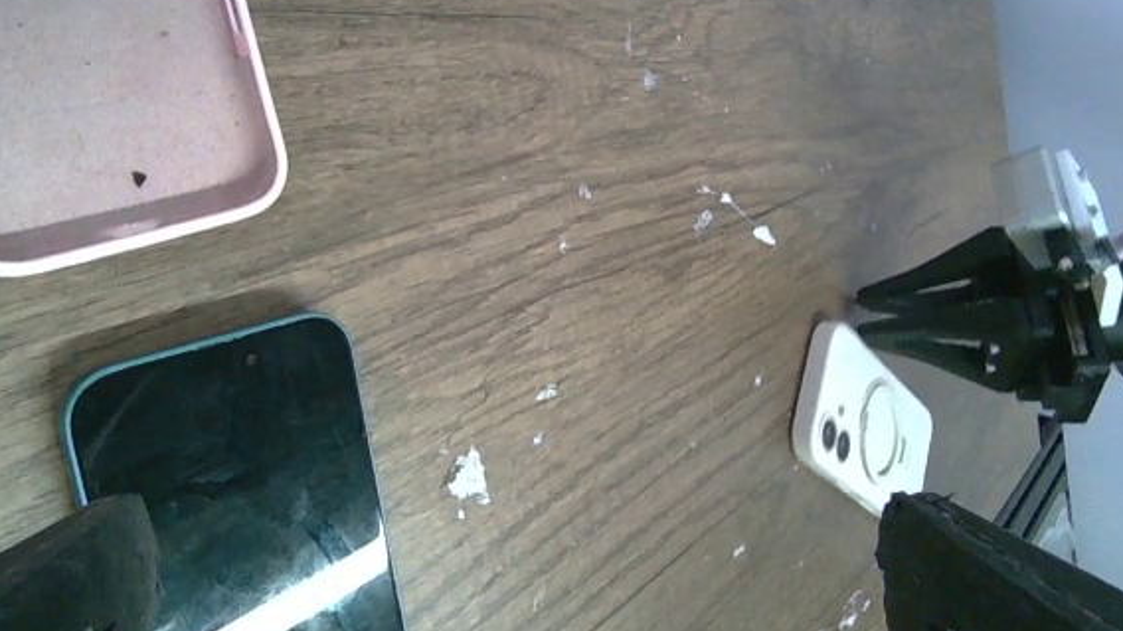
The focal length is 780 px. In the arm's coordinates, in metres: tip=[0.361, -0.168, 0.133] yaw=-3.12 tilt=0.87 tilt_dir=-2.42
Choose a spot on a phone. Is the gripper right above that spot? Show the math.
Phone: at (236, 432)
Spot straight below the gripper: (185, 442)
Gap right in the picture ≈ 0.012 m
Gap up in the picture ≈ 0.002 m
Picture right, in the arm's axes = (cos(yaw), sin(yaw)) = (cos(-3.12), sin(-3.12)) = (-1.000, -0.022)
Picture up, in the arm's axes = (-sin(yaw), cos(yaw)) = (0.022, -1.000)
Move = gap right × picture right + gap up × picture up = 0.012 × (-1.000, -0.022) + 0.002 × (0.022, -1.000) = (-0.012, -0.002) m
New position = tip + move = (0.361, -0.168) + (-0.012, -0.002) = (0.349, -0.170) m
Length of the move = √((-0.012)² + (-0.002)²) = 0.012 m
Lined up (within 0.02 m)? 0.012 < 0.02, so yes
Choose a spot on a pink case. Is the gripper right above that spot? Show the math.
Pink case: at (70, 76)
Spot straight below the gripper: (185, 442)
Gap right in the picture ≈ -0.026 m
Gap up in the picture ≈ 0.083 m
Picture right, in the arm's axes = (cos(yaw), sin(yaw)) = (cos(-3.12), sin(-3.12)) = (-1.000, -0.022)
Picture up, in the arm's axes = (-sin(yaw), cos(yaw)) = (0.022, -1.000)
Move = gap right × picture right + gap up × picture up = -0.026 × (-1.000, -0.022) + 0.083 × (0.022, -1.000) = (0.028, -0.082) m
New position = tip + move = (0.361, -0.168) + (0.028, -0.082) = (0.389, -0.250) m
Length of the move = √(0.028² + (-0.082)²) = 0.087 m
Lined up (within 0.02 m)? 0.087 ≥ 0.02, so no
